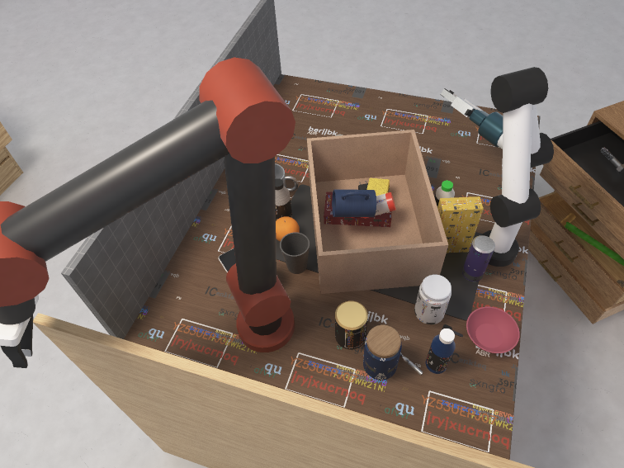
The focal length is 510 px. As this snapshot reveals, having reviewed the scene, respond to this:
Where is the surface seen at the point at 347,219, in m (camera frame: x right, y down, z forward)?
(0.100, -0.041, 1.409)

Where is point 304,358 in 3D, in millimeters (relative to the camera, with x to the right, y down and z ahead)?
(-18, 295, 1199)

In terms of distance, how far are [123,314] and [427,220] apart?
791 mm

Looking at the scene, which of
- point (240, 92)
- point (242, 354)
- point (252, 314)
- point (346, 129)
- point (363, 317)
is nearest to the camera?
point (240, 92)

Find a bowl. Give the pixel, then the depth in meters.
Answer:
(493, 329), 1.220 meters

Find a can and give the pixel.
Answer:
[351, 324]

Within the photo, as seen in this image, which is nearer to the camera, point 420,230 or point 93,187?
point 93,187

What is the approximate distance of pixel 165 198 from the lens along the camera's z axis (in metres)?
1.289

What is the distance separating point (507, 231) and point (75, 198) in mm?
970

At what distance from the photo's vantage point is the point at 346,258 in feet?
3.883

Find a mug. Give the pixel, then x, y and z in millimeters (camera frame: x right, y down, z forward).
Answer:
(354,203), at (107, -77, 1276)

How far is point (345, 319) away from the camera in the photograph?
113.5cm

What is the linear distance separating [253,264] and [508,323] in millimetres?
642

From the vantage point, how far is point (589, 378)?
1780mm

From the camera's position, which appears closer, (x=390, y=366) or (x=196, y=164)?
(x=196, y=164)

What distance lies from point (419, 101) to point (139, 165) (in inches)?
49.87

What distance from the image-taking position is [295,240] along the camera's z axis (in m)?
1.320

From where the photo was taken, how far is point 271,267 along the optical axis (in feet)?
3.316

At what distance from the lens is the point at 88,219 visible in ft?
2.369

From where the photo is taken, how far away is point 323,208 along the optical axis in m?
1.472

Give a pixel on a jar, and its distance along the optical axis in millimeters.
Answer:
[432, 299], 1144 millimeters
